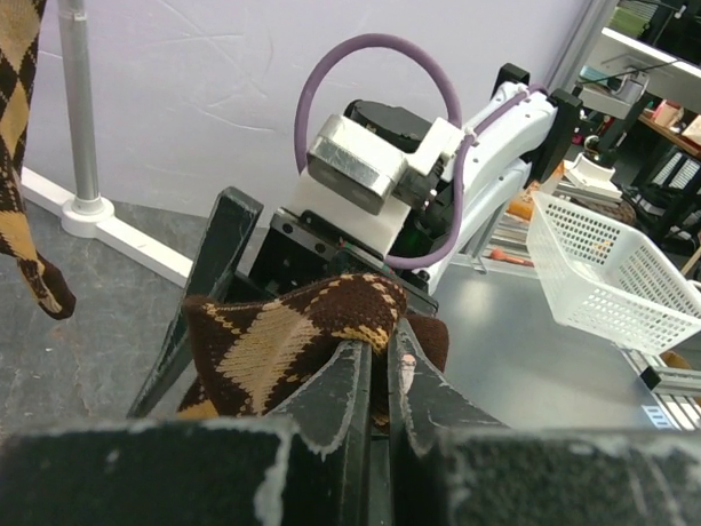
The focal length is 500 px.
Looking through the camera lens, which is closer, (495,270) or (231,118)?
(231,118)

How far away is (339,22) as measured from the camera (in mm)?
645

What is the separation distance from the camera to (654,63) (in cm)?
82.6

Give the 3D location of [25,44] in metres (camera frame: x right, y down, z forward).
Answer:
(-0.188, -0.127, 0.300)

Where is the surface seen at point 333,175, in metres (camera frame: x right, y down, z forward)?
(-0.007, -0.040, 0.228)

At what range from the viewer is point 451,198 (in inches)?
14.80

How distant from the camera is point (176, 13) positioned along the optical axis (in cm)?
61.7

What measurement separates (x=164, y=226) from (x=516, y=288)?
0.569 m

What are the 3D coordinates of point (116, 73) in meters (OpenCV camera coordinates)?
(-0.297, -0.241, 0.650)

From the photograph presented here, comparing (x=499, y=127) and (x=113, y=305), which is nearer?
(x=499, y=127)

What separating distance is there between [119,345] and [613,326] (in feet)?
2.273

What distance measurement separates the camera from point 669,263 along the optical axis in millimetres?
850

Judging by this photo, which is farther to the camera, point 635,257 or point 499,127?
point 635,257

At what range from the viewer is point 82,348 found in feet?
1.646

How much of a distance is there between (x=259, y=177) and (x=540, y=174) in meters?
0.414

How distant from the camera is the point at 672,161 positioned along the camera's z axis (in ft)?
12.402

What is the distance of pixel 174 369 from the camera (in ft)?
0.811

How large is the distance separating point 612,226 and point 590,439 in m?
1.083

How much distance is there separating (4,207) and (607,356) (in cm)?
78.3

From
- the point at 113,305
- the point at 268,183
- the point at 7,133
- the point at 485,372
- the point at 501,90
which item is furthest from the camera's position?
the point at 268,183

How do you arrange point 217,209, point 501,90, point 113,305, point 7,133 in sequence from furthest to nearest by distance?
point 113,305
point 501,90
point 7,133
point 217,209

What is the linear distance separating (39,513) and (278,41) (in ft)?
2.276

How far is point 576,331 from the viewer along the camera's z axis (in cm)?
78.8
